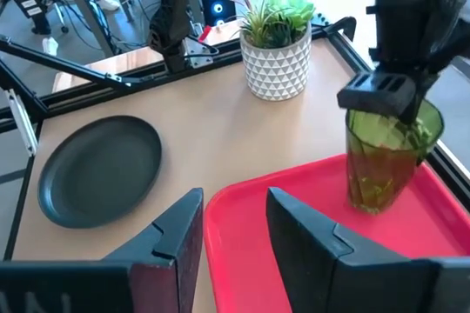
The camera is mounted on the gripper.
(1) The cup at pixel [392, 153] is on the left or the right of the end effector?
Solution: Right
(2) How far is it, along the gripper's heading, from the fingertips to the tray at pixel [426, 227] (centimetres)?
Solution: ~24.3 cm
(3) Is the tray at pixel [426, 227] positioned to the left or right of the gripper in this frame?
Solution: Right
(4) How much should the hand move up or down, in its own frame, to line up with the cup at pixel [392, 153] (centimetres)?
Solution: 4.4 cm down
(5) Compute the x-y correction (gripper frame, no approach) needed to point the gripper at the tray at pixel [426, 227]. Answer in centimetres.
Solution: 29.2 cm to the right; 18.0 cm down
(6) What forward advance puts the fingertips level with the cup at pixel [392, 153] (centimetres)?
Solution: ~17.8 cm
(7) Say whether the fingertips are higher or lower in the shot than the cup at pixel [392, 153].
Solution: Lower
